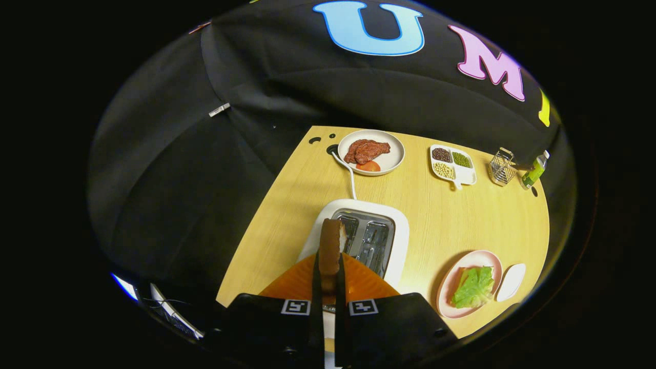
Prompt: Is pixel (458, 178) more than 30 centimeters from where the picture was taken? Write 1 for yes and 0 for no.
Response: 1

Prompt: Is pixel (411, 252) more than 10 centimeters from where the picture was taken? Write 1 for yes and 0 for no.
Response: 1

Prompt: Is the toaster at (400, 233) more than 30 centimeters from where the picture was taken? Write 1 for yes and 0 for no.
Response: 0

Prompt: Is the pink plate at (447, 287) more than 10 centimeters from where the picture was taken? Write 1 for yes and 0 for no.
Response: 1

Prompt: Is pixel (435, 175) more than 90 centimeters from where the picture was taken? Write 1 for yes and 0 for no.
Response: 0

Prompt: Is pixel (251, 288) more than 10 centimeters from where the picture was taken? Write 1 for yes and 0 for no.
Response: 1

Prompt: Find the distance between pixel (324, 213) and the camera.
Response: About 21.9 centimeters.

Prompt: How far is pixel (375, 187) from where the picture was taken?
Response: About 43.3 centimeters.

